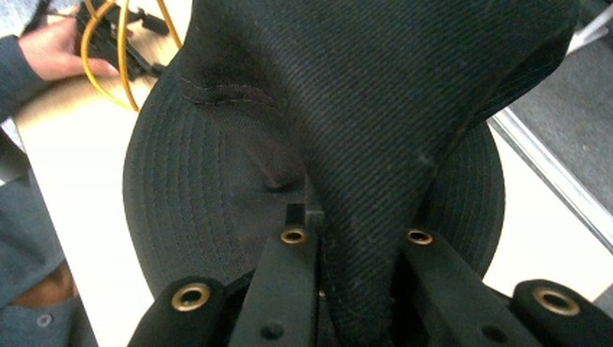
### Depth estimate for the spot at pixel (528, 113), please. [centimetres] Number only.
125.9

### Depth estimate for the spot at pixel (33, 191), please. [centimetres] Number only.
44.2

### Depth estimate for the spot at pixel (548, 288), please. [centimetres] Number only.
6.0

### Depth estimate for the spot at pixel (45, 158), please. [centimetres] Number only.
43.5

### Depth estimate for the spot at pixel (99, 73), please. [centimetres] Number only.
43.4

### Depth estimate for the spot at pixel (602, 175), please. [centimetres] Number only.
119.1

